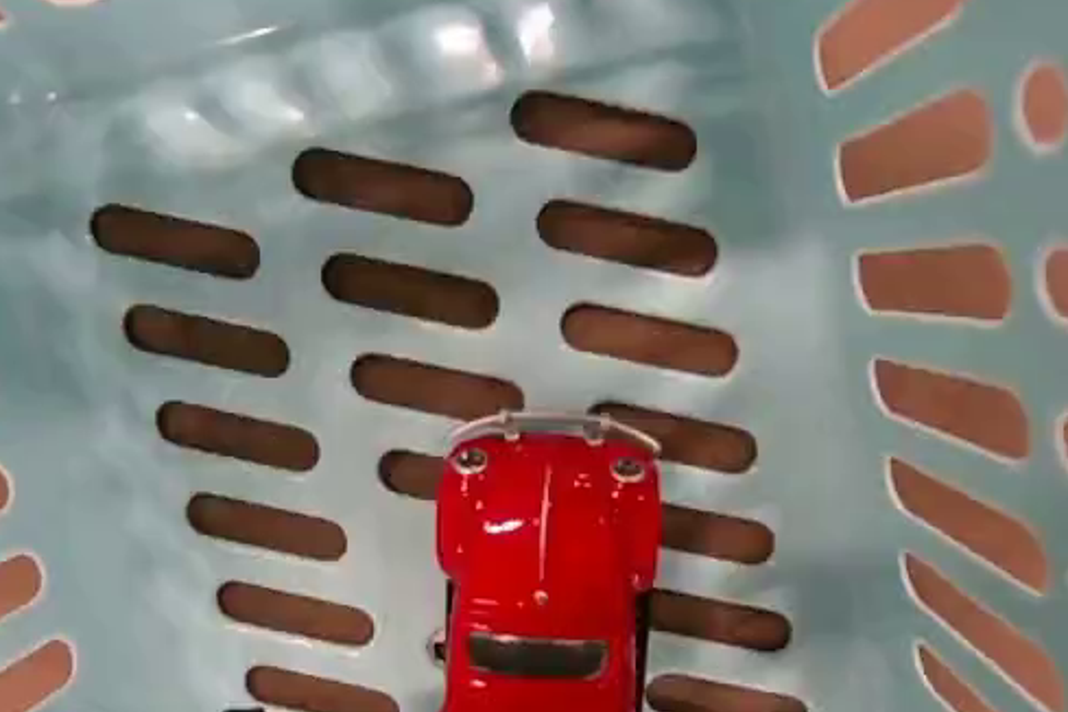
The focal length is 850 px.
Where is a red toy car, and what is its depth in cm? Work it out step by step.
Pixel: (547, 660)
Endpoints: (446, 664), (642, 667)
Span in the image = √((642 - 446)² + (667 - 664)²) = 196 px
Physical span ≈ 3.6 cm
Depth = focal length · physical span / span in the image = 850 · 3.6 / 196 = 15.6 cm
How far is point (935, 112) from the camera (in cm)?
11.3
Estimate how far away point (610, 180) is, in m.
0.17
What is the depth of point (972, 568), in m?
0.14
